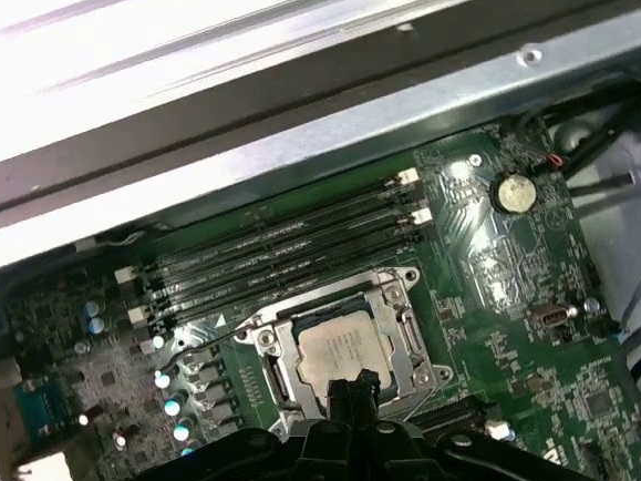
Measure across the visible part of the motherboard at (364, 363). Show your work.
True size ≈ 28.5 cm
Edge pixels: (91, 446), (601, 292)
Apparent size = sqrt((601 - 91)^2 + (446 - 292)^2) = 533 px
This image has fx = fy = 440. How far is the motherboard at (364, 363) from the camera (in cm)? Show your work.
Depth = focal length * true size / apparent size = 440 * 28.5 / 533 = 23.5 cm
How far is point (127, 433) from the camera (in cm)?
22.7
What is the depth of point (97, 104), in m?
0.25
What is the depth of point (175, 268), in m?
0.23
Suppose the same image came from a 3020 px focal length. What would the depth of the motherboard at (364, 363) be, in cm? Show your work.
Depth = focal length * true size / apparent size = 3020 * 28.5 / 533 = 161.5 cm
